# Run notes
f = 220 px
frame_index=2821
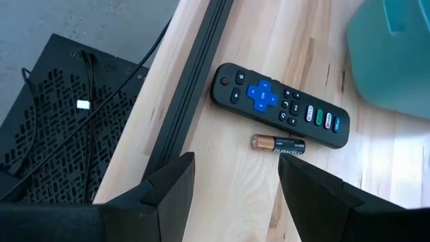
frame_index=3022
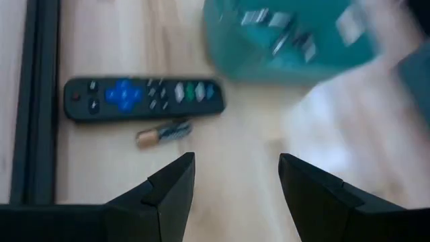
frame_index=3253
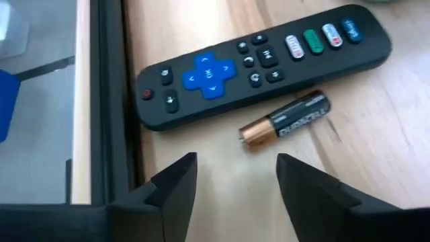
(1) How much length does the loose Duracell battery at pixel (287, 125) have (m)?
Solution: 0.048 metres.
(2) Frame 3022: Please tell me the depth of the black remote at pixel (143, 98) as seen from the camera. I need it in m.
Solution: 0.192 metres.
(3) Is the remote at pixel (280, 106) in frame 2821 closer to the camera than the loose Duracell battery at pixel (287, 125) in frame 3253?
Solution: No.
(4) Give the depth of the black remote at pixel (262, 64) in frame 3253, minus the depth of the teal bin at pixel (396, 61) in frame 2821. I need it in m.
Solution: -0.064 metres.
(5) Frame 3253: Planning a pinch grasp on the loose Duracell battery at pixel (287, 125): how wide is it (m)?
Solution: 0.013 metres.
